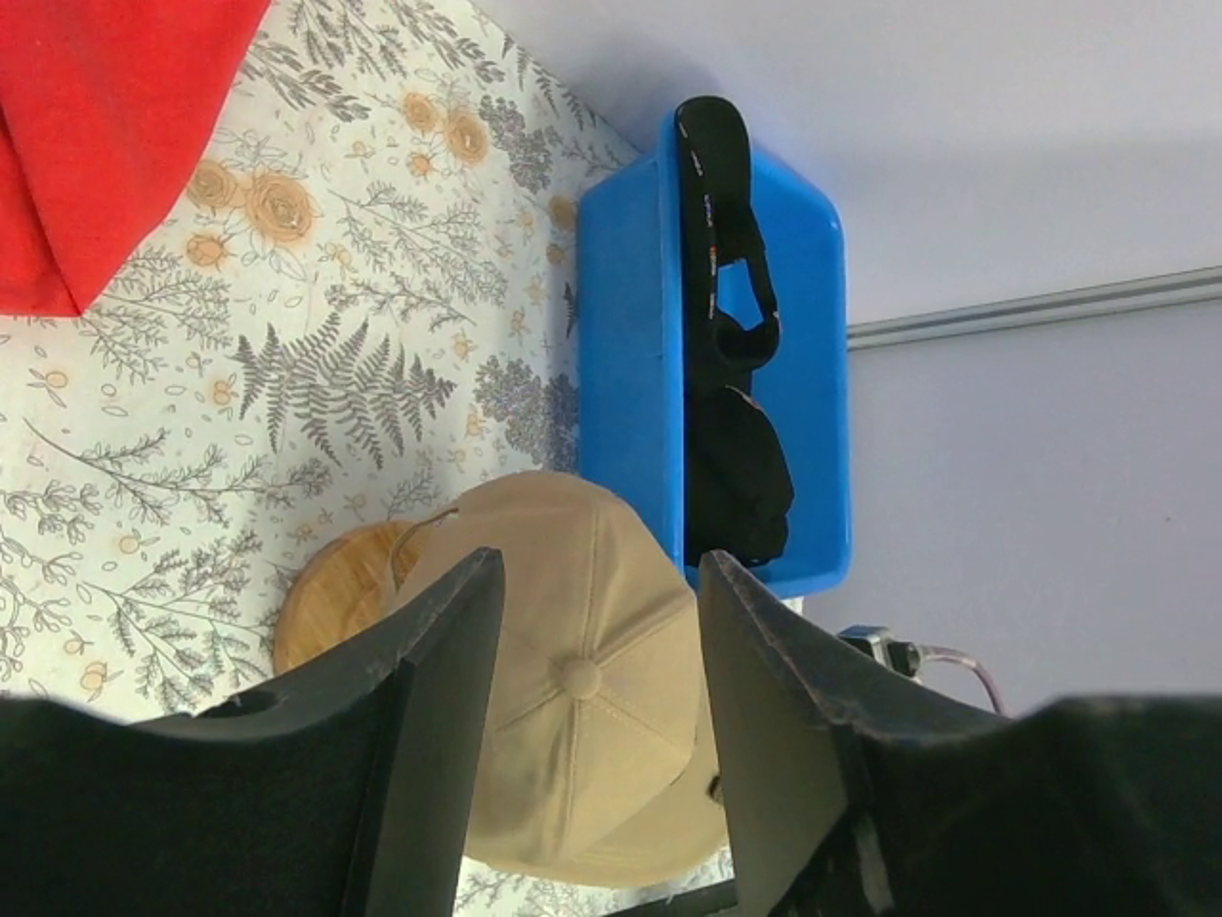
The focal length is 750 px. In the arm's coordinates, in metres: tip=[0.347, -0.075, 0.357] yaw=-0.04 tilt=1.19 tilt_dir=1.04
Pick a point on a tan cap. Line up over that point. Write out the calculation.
Tan cap: at (596, 774)
Where the gripper would land: (82, 542)
Offset right in the image ~ 0.133 m
Offset up in the image ~ -0.098 m
Image right, in the arm's axes = (cos(yaw), sin(yaw)) = (cos(-0.04), sin(-0.04)) = (0.999, -0.040)
Image up, in the arm's axes = (-sin(yaw), cos(yaw)) = (0.040, 0.999)
Move = offset right * image right + offset up * image up = 0.133 * (0.999, -0.040) + (-0.098) * (0.040, 0.999) = (0.129, -0.103) m
Target = tip + move = (0.347, -0.075) + (0.129, -0.103) = (0.476, -0.178) m
Length of the move = sqrt(0.129**2 + (-0.103)**2) = 0.165 m
Lined up before the move (within 0.02 m)? 0.165 >= 0.02, so no
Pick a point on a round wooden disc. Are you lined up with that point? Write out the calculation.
Round wooden disc: at (337, 597)
Where the gripper would land: (82, 542)
Offset right in the image ~ 0.127 m
Offset up in the image ~ -0.034 m
Image right, in the arm's axes = (cos(yaw), sin(yaw)) = (cos(-0.04), sin(-0.04)) = (0.999, -0.040)
Image up, in the arm's axes = (-sin(yaw), cos(yaw)) = (0.040, 0.999)
Move = offset right * image right + offset up * image up = 0.127 * (0.999, -0.040) + (-0.034) * (0.040, 0.999) = (0.126, -0.039) m
Target = tip + move = (0.347, -0.075) + (0.126, -0.039) = (0.473, -0.114) m
Length of the move = sqrt(0.126**2 + (-0.039)**2) = 0.132 m
Lined up (within 0.02 m)? 0.132 >= 0.02, so no
